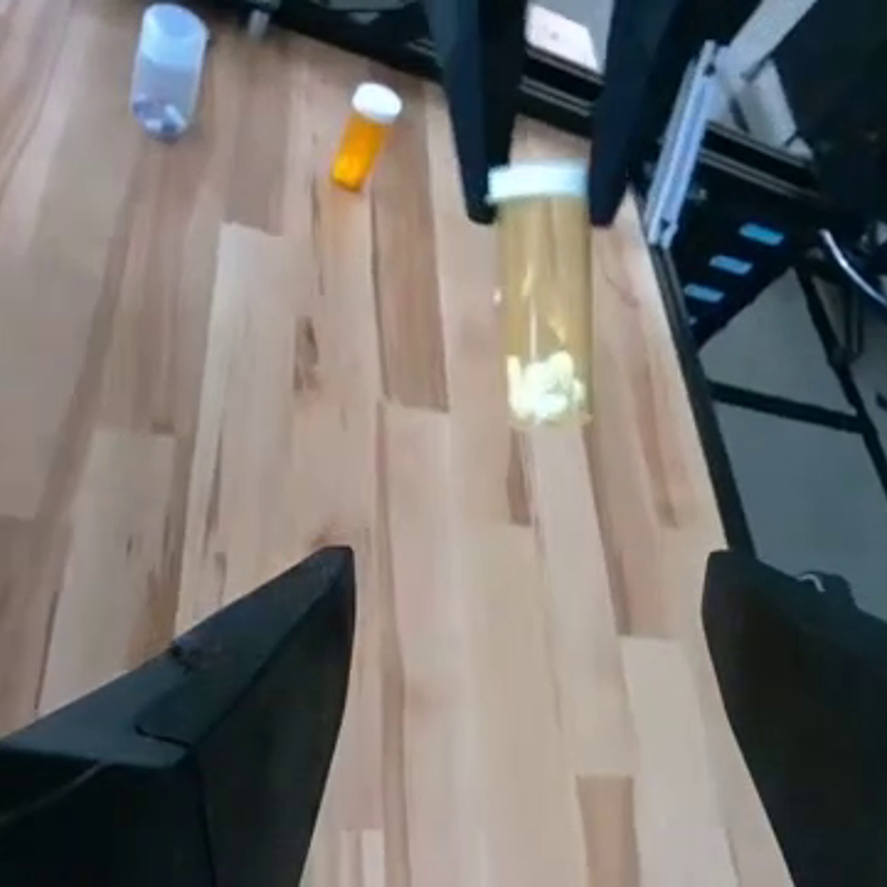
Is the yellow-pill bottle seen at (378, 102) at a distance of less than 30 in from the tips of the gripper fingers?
Yes.
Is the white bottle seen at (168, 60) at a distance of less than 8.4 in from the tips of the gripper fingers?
No.
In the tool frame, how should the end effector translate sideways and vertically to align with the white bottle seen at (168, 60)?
6.9 in to the left and 4.2 in up.
